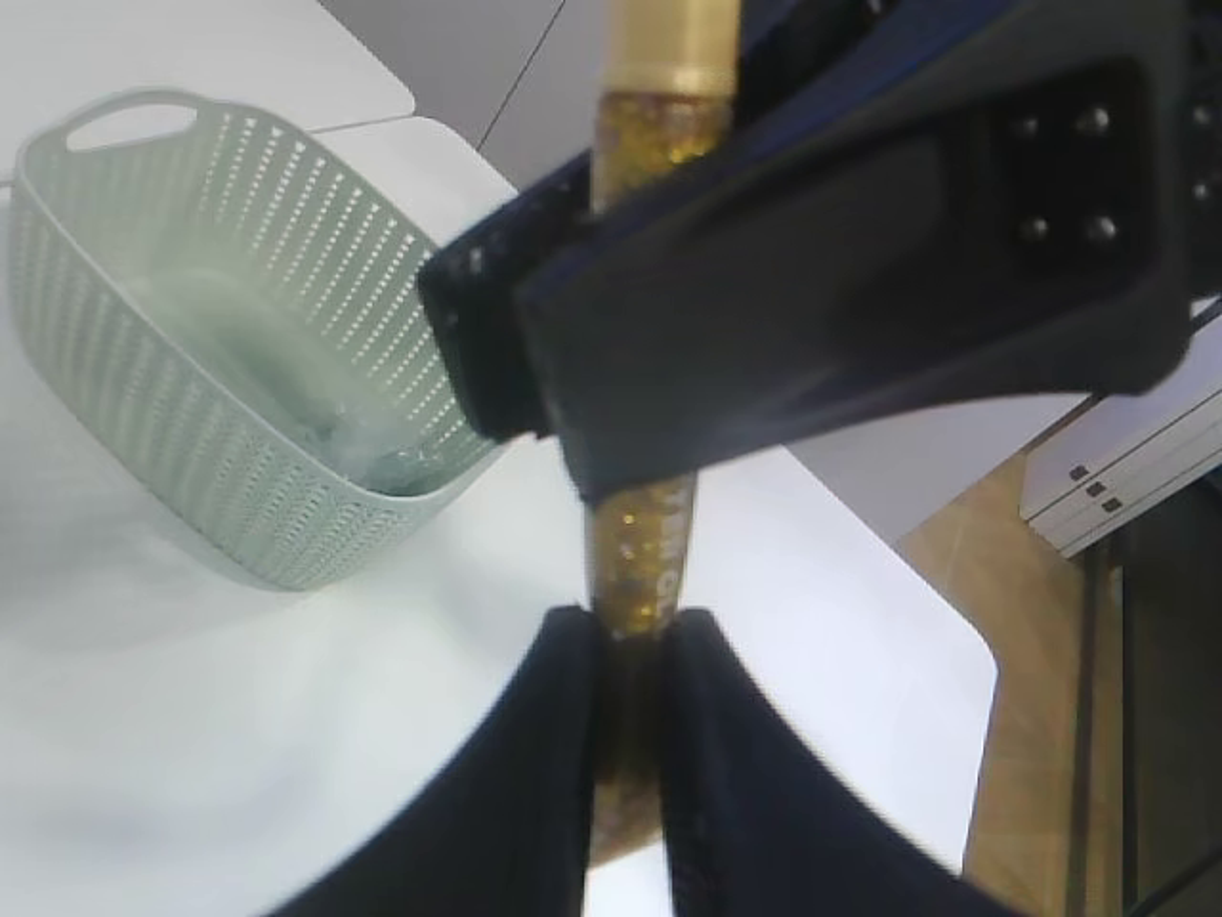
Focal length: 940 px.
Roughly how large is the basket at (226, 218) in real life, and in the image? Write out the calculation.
True size ≈ 21.3 cm
Opposite edges: (51, 128), (436, 513)
Apparent size = sqrt((436 - 51)^2 + (513 - 128)^2) = 544 px
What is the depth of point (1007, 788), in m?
1.80
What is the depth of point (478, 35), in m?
1.21
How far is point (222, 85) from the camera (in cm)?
61.0
